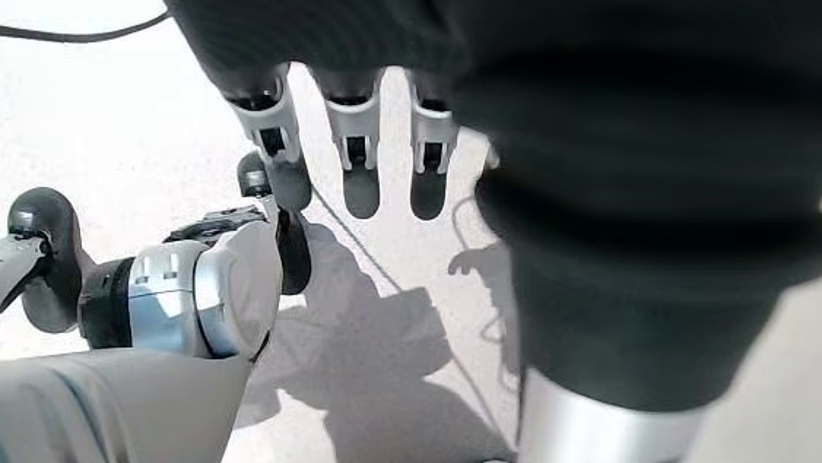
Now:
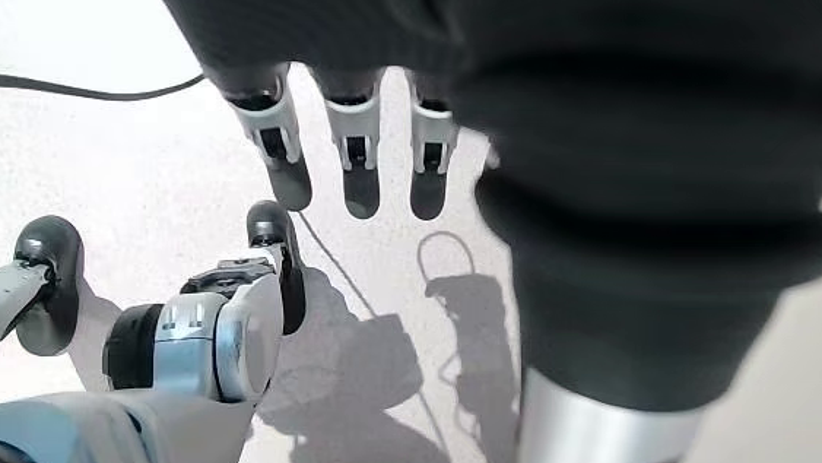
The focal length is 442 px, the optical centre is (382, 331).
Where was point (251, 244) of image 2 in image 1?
[243, 196]
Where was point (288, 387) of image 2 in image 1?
[303, 349]
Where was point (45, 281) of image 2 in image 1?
[42, 253]
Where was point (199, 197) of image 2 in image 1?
[188, 153]
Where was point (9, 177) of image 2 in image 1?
out of view
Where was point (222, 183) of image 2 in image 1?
[210, 134]
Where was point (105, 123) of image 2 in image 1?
[81, 81]
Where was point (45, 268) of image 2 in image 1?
[40, 240]
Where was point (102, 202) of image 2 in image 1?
[90, 168]
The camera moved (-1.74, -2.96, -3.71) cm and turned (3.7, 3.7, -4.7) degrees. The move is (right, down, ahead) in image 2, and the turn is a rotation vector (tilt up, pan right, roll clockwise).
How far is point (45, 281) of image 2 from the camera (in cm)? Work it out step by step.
In image 1: (42, 253)
Lens distortion: small
Corrected for the turn = (42, 253) rotated by (-3.7, -3.7, 4.7) degrees = (5, 249)
Disparity in x = 5 - 45 = -40 px
Pixels from centre = 5 - 382 = -377 px
Depth = (focal length · move right - pixels from centre · move ahead) / disparity = (442 · (-1.74) - (-377) · (-3.71)) / (-40) = (-769.08 - 1398.67) / (-40) = -2167.75 / (-40) = 54.2 cm
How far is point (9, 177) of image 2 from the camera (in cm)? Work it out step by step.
In image 1: out of view, so can't triangulate
Depth ≈ 56.8 cm
